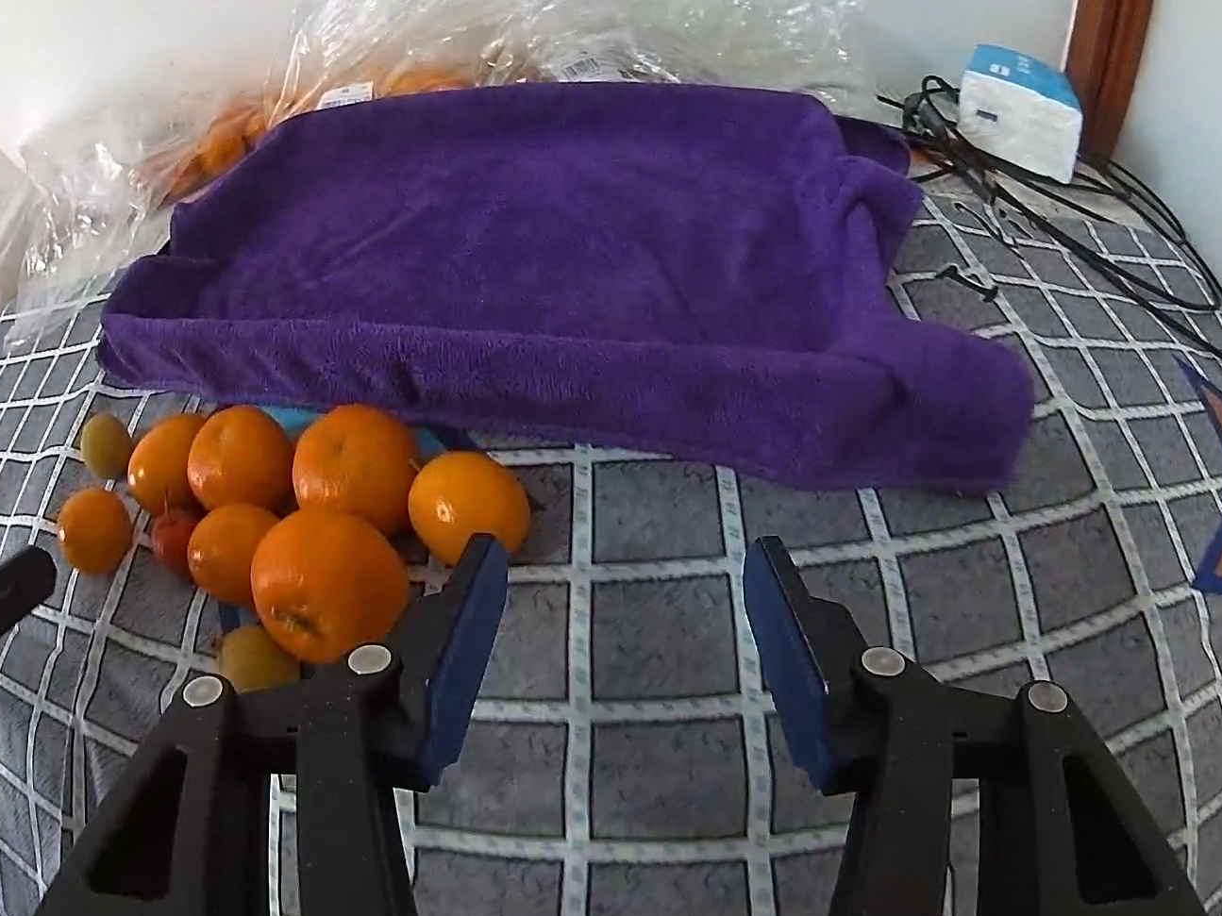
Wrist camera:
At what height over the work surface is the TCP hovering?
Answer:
2.3 cm
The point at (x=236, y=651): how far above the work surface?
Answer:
2.1 cm
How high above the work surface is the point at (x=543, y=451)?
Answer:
0.0 cm
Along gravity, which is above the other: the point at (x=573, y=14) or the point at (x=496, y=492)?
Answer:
The point at (x=573, y=14)
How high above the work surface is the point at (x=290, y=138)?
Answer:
4.0 cm
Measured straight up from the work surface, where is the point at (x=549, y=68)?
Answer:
4.1 cm
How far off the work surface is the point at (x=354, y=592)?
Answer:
2.8 cm
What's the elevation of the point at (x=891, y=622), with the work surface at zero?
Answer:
0.0 cm
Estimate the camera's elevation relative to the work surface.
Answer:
14.5 cm
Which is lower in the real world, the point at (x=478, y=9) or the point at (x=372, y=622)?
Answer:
The point at (x=372, y=622)
